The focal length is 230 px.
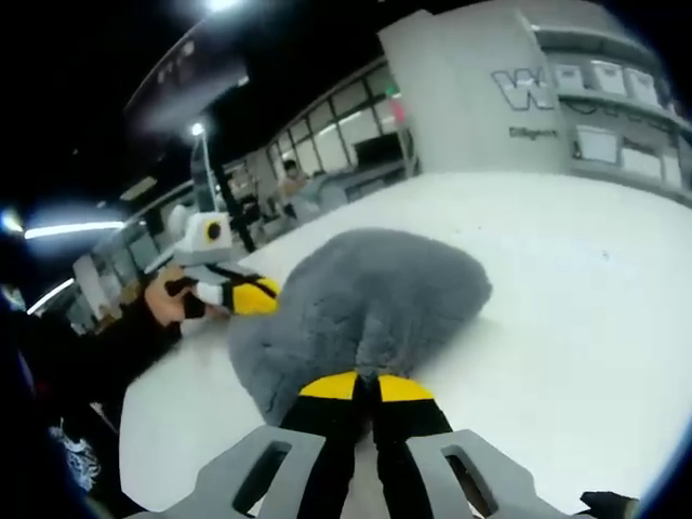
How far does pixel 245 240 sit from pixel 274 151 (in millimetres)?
5913

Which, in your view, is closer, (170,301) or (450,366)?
(450,366)

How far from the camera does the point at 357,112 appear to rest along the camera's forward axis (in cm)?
342.1

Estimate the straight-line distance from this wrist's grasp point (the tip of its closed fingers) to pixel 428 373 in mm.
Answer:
53

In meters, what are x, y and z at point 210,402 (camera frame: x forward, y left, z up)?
(0.169, 0.156, -0.139)

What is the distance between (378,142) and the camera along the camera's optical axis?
321.7 centimetres

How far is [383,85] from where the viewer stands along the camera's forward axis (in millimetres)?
2819

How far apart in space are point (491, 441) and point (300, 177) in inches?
130.72

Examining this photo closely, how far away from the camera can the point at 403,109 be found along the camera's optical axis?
8.025 ft

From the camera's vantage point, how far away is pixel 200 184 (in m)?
0.498

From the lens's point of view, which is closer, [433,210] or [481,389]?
[481,389]

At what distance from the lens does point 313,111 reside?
4.000 metres

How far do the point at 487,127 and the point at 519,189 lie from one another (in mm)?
2212

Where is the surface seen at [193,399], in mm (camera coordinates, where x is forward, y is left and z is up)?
(173, 188, -147)

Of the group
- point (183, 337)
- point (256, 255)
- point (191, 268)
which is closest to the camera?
point (191, 268)

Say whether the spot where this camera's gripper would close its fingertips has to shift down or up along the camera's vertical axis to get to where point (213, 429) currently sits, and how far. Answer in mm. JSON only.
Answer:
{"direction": "down", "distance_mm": 93}

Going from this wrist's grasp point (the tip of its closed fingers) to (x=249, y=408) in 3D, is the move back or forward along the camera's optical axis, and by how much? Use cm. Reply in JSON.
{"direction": "forward", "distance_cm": 3.2}

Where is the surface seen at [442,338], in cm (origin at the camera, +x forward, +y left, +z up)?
(16.2, -6.3, -5.4)

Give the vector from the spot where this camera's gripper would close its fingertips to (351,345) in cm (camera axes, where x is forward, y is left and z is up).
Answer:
(0.5, 1.6, 0.9)

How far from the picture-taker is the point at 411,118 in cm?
246.0

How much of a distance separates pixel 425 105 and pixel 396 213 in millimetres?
2647

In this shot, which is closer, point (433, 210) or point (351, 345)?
point (351, 345)

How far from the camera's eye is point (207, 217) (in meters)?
0.250

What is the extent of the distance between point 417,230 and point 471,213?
0.125m

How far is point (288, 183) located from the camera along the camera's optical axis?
2.950 m

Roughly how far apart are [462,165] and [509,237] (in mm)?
2649

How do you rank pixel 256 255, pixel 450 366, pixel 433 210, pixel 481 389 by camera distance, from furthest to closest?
pixel 256 255 → pixel 433 210 → pixel 450 366 → pixel 481 389
